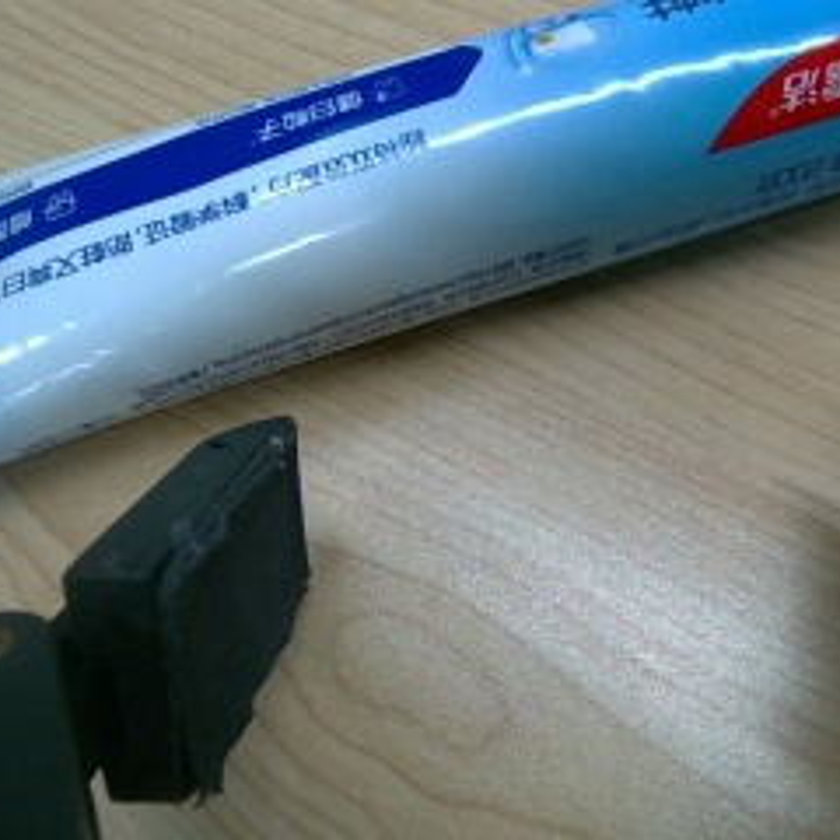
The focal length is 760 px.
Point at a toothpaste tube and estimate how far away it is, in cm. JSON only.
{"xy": [26, 306], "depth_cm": 10.0}
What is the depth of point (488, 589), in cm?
10.5
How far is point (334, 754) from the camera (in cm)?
9.5
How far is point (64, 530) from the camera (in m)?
0.11
